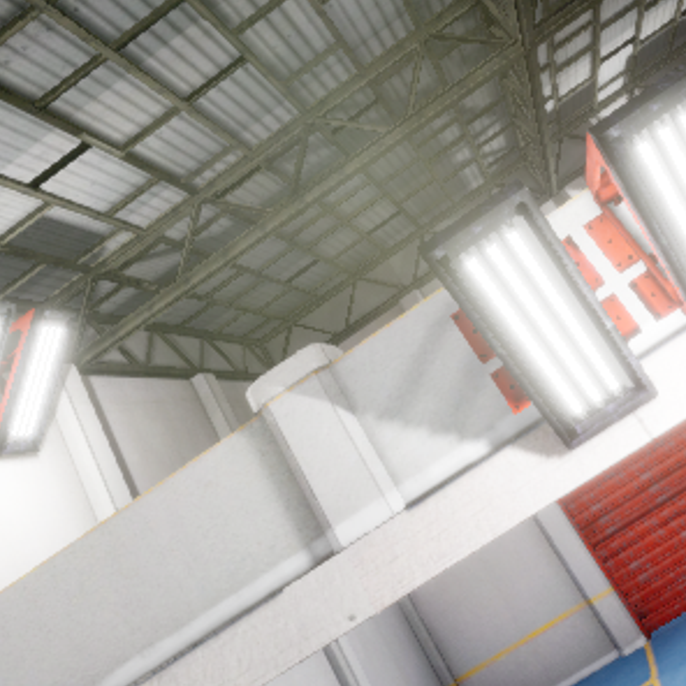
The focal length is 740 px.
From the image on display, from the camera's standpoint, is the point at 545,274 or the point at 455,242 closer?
the point at 455,242

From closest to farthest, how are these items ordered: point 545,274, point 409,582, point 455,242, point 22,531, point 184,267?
point 455,242 < point 545,274 < point 409,582 < point 22,531 < point 184,267

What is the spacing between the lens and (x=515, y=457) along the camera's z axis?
4586 mm

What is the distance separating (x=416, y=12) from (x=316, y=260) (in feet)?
22.8

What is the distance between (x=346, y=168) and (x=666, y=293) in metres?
5.78

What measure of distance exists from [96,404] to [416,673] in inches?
335

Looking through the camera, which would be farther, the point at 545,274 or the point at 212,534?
the point at 212,534

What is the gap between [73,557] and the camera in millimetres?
5587

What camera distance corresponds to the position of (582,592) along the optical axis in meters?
15.5

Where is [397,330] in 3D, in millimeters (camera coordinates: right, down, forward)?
(358, -125, 4886)

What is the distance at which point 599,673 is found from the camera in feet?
50.1

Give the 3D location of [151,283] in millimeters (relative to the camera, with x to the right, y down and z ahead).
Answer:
(-3073, -1047, 12022)

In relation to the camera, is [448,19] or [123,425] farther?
[123,425]

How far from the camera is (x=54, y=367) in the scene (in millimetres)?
8824

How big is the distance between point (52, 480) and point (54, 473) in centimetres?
12

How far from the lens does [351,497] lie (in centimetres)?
485

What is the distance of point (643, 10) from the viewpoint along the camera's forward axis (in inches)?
488

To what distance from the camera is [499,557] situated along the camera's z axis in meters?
16.2

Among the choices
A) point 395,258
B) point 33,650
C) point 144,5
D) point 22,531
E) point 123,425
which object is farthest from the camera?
point 395,258

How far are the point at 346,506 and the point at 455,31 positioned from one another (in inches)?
296

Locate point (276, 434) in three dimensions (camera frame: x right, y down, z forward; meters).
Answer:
(-0.43, 0.54, 5.07)

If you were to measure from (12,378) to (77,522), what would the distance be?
6.23 ft

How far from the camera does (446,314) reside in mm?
4795
